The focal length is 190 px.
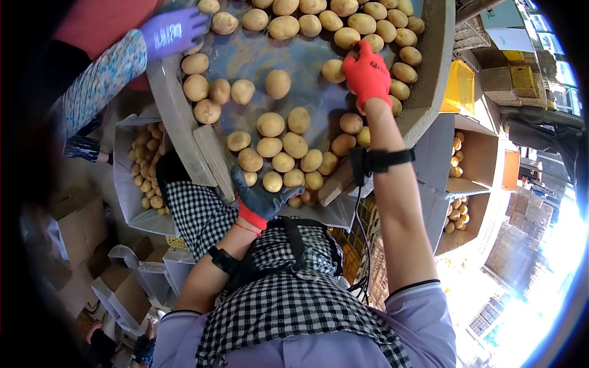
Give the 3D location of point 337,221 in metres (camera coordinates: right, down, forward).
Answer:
(0.118, 0.161, 0.655)

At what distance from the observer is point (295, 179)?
17.32 inches

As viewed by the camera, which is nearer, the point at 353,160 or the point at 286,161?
the point at 353,160

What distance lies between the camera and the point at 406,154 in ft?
0.878

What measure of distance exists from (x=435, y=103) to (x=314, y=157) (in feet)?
0.995

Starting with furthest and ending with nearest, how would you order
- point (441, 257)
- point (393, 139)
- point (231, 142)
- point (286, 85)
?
point (441, 257) > point (231, 142) > point (286, 85) > point (393, 139)

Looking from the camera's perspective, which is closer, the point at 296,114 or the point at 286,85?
the point at 286,85

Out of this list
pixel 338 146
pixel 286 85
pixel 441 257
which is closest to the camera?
pixel 286 85

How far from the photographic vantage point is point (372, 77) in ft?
0.869

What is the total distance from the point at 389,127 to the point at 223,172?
1.045 feet

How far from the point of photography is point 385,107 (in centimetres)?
26.3

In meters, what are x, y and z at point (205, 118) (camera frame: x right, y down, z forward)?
(-0.197, -0.116, 0.327)

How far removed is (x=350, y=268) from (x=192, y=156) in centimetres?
100.4

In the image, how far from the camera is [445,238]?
0.605 m

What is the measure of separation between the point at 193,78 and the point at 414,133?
467 millimetres

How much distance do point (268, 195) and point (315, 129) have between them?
187mm

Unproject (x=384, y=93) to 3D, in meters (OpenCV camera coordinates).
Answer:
(0.138, -0.141, 0.277)

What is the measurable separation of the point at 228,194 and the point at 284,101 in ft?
0.751

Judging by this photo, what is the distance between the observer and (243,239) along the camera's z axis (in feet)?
1.159

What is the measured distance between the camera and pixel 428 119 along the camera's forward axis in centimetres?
33.1

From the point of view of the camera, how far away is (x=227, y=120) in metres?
0.380

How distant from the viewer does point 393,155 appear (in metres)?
0.264

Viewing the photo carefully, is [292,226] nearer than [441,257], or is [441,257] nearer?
[292,226]
